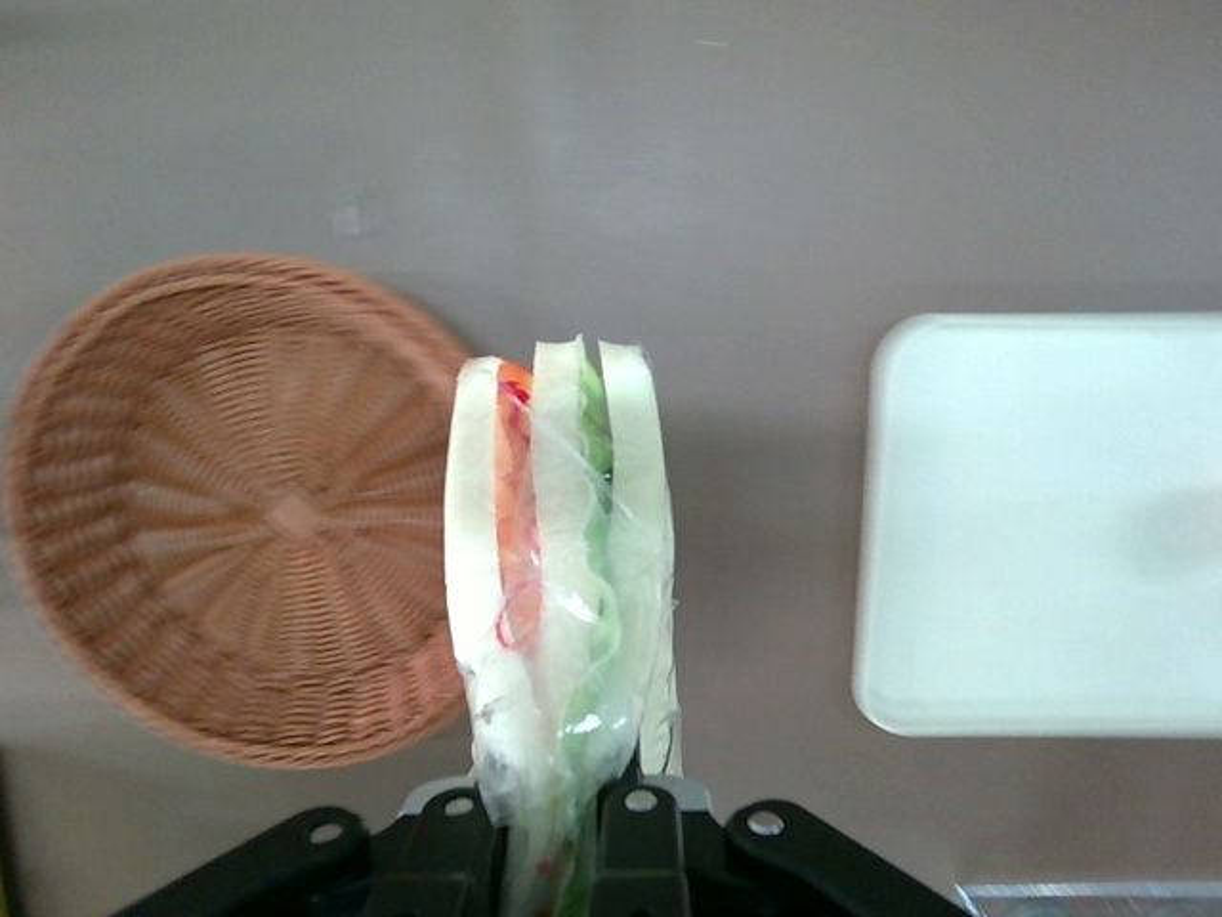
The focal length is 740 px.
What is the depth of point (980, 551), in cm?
46.0
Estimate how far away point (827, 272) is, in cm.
42.9
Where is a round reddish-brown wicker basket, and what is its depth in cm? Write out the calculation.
Position in the image: (226, 453)
Opposite edges: (232, 756), (240, 254)
Span in the image = √((240 - 232)² + (756 - 254)²) = 502 px
True span ≈ 28.7 cm
Depth = focal length · true span / span in the image = 740 · 28.7 / 502 = 42.3 cm
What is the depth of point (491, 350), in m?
0.440
